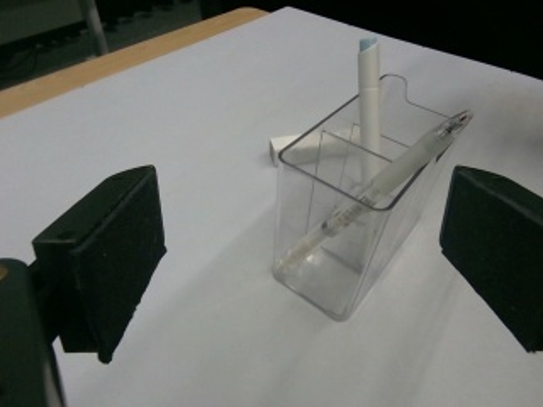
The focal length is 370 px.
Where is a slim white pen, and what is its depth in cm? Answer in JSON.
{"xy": [433, 143], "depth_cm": 16.9}
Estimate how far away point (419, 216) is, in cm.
29.2
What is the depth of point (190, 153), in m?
0.349
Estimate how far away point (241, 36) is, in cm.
55.6
